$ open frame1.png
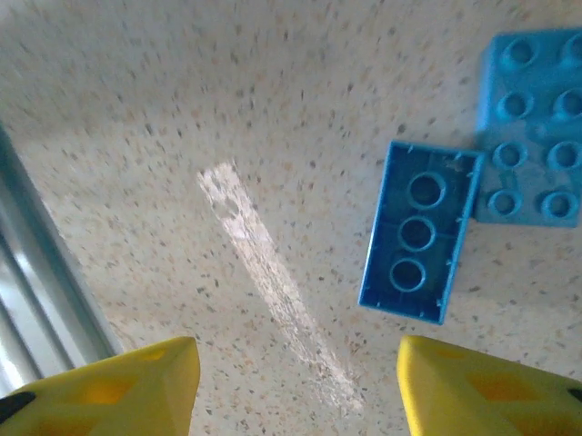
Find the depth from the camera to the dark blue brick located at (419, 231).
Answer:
0.130 meters.
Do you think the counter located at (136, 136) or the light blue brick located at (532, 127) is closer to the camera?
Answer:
The light blue brick.
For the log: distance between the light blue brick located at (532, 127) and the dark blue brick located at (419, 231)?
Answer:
0.050 meters.
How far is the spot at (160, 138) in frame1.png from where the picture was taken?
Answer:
0.180 meters.
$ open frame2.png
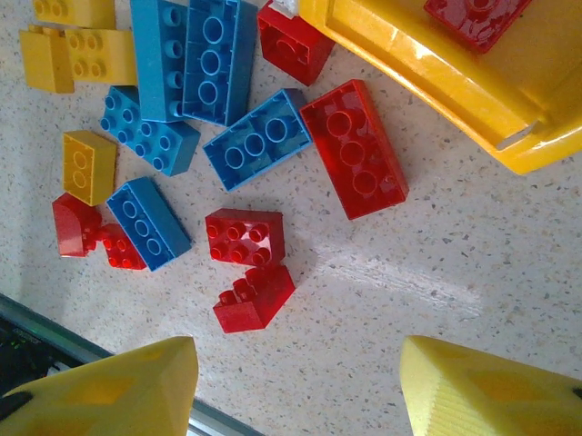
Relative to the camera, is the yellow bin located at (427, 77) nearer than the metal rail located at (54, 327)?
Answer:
Yep.
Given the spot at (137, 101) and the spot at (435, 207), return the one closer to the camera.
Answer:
The spot at (435, 207).
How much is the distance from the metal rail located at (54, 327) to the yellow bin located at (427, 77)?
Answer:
0.459 meters.
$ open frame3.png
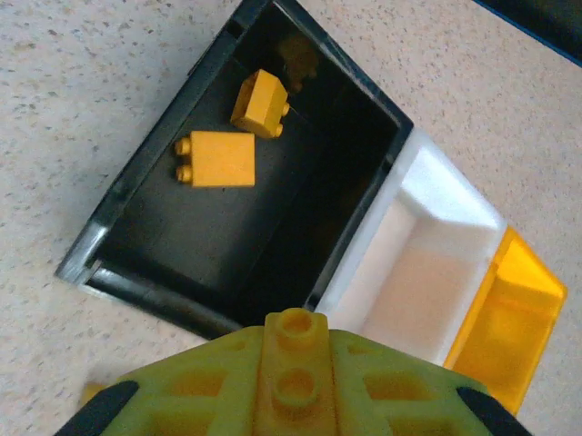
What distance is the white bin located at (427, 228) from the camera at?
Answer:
0.315 meters.
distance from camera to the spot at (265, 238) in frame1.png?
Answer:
0.171 meters.
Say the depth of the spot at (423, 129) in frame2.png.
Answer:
0.182 meters.
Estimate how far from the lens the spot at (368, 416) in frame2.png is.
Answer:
0.261 meters.
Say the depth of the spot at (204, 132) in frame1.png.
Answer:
0.172 meters.
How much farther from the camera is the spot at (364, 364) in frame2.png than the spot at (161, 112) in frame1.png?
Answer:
0.070 meters.
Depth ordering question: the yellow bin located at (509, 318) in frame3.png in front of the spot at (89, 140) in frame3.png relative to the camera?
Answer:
Nope.
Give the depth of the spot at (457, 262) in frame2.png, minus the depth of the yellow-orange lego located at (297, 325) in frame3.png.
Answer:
0.116 meters.
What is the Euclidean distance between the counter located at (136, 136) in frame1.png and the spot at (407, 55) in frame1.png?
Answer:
0.135 meters.
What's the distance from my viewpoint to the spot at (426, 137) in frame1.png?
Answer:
0.144 meters.
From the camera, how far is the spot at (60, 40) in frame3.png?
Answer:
0.197 meters.
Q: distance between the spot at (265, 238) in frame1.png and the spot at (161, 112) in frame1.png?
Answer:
0.082 meters.
